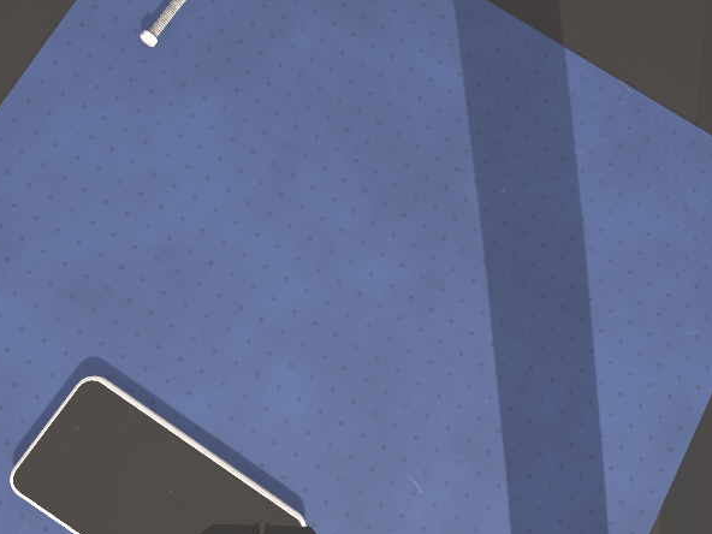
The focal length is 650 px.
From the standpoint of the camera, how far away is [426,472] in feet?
1.198

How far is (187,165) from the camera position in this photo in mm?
373

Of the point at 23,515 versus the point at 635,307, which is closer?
the point at 23,515

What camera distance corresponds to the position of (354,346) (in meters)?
0.370

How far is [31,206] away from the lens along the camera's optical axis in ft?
1.179

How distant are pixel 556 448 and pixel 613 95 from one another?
0.726ft

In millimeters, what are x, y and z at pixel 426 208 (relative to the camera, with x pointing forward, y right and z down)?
(387, 42, -35)

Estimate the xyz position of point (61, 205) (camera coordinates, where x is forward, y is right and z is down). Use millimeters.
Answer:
(361, -165, -35)

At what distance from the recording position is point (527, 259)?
390 millimetres

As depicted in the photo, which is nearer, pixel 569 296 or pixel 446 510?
pixel 446 510

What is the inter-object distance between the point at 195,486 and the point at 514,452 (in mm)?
179

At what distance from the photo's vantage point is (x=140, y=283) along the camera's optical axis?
361 mm

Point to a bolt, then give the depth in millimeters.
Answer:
(166, 16), 377 millimeters

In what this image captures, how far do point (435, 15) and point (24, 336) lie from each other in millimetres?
306

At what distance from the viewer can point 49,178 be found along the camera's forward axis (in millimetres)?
363

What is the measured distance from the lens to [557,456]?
375 millimetres

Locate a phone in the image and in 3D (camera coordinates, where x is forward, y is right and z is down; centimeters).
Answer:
(135,478), at (33.8, -11.6, 11.1)

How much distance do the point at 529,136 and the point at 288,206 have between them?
0.156 meters

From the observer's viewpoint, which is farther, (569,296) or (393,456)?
(569,296)
